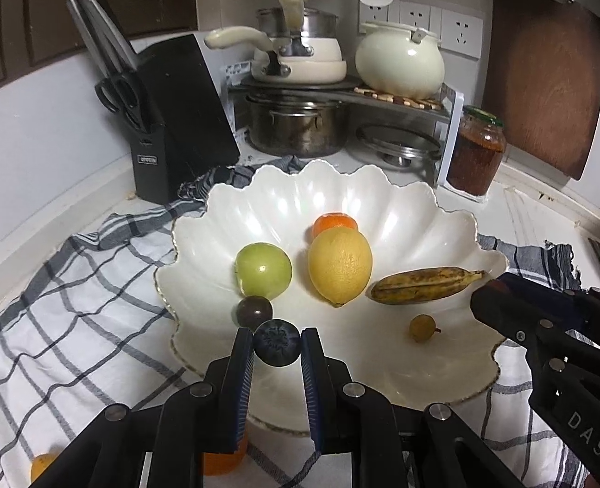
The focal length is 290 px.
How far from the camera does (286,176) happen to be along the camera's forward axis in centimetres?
31.1

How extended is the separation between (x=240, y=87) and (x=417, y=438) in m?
0.534

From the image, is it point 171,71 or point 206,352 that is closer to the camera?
point 206,352

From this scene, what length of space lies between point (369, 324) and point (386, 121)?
1.591ft

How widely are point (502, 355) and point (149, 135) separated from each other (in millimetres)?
473

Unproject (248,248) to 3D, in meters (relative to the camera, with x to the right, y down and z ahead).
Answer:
(-0.041, 0.003, 0.225)

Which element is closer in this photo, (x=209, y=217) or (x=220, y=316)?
(x=220, y=316)

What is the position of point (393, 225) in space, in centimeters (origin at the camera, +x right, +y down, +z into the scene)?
(10.4, -2.2, 30.6)

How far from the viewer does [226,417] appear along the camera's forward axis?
0.063 m

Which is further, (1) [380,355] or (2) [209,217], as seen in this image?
(2) [209,217]

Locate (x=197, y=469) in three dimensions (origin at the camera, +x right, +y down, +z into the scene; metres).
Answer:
(-0.021, 0.048, 0.044)

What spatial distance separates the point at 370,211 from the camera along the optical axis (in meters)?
0.314

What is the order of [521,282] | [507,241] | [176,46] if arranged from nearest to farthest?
[521,282], [176,46], [507,241]

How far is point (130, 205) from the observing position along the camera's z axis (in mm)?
373

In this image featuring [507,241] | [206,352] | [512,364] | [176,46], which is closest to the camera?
[206,352]

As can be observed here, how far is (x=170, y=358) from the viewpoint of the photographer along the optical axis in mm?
200

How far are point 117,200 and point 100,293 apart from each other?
192mm

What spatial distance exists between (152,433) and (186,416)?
0.013 meters

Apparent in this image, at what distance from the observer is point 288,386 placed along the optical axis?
0.180m

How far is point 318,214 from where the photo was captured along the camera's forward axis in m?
0.314

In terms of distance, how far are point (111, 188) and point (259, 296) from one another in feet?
1.049

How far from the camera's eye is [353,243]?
22.4cm

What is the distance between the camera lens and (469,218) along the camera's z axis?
0.248 metres
